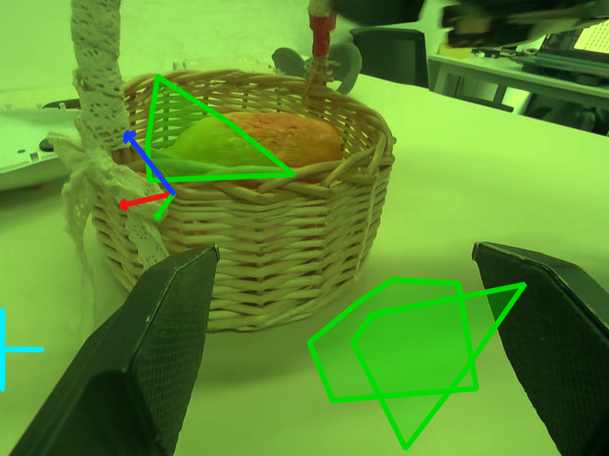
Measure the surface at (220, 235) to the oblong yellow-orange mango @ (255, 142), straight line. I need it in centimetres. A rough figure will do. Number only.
8
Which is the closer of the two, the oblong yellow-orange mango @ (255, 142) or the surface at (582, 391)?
surface at (582, 391)
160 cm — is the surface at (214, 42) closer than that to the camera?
Yes.
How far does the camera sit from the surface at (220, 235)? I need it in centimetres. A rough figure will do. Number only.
18
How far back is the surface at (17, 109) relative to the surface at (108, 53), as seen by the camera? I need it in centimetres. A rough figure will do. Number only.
26
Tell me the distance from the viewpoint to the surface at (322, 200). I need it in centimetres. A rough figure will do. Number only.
18
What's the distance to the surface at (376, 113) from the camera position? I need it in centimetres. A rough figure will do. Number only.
27
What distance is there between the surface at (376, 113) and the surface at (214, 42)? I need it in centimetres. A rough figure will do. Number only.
63
